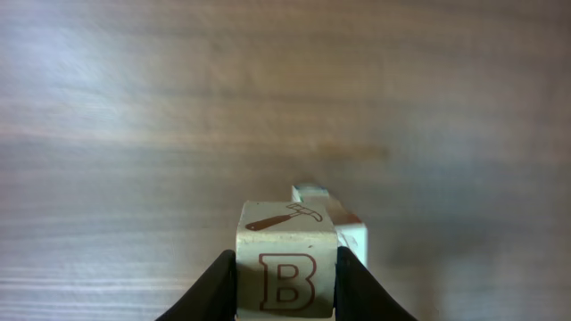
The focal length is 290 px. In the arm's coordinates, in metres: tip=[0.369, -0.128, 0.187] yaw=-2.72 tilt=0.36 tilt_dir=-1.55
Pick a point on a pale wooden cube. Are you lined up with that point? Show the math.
Pale wooden cube: at (286, 235)
Spot straight below the gripper: (283, 263)
Error right in the image ≈ 0.000 m
Error up in the image ≈ 0.012 m
Image right, in the arm's axes = (cos(yaw), sin(yaw)) = (cos(-2.72), sin(-2.72)) = (-0.912, -0.409)
Image up, in the arm's axes = (-sin(yaw), cos(yaw)) = (0.409, -0.912)
Move = error right · image right + error up · image up = 0.000 · (-0.912, -0.409) + 0.012 · (0.409, -0.912) = (0.005, -0.011) m
Goal = tip + move = (0.369, -0.128) + (0.005, -0.011) = (0.374, -0.139) m
Distance to move = √(0.005² + (-0.011)²) = 0.012 m
Lined up (within 0.02 m)? 0.012 < 0.02, so yes
